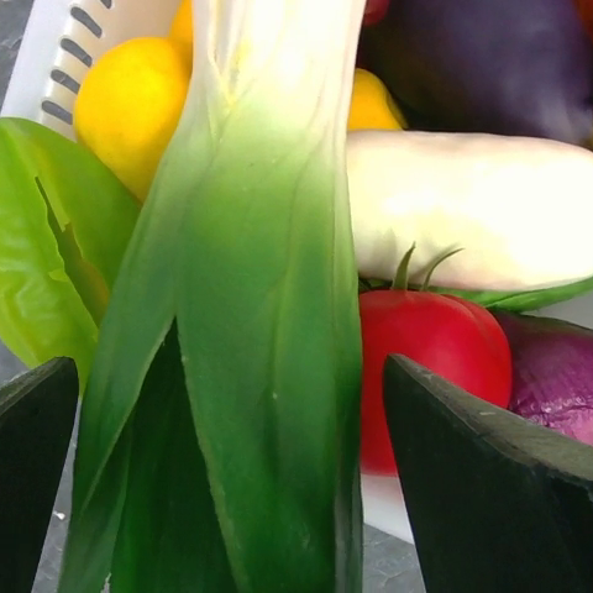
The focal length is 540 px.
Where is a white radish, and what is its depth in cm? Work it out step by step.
Pixel: (521, 200)
Edges: (490, 289), (495, 136)
Apparent span = sqrt((495 - 490)^2 + (289 - 136)^2) = 153 px
Physical span: about 5.3 cm
Distance from the camera = focal length * physical span / apparent span = 540 * 5.3 / 153 = 18.7 cm
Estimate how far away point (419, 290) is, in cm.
17.7
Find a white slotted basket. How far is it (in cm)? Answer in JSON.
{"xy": [74, 27], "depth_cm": 19.4}
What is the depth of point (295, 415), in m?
0.12
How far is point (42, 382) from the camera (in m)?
0.12
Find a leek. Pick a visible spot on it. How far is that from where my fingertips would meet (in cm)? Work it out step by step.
Where the fingertips would meet: at (227, 365), depth: about 14.9 cm
Leek: at (216, 475), depth: about 10.4 cm
Ahead = object depth - fingertip depth = 10.4 - 14.9 = -4.5 cm
Right of the fingertips: about -0.2 cm
Down from the fingertips: about 1.6 cm
Straight-line distance = sqrt(ahead^2 + right^2 + down^2) = sqrt((-4.5)^2 + (-0.2)^2 + 1.6^2) = 4.8 cm
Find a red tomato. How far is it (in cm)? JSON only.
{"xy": [428, 326], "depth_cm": 16.6}
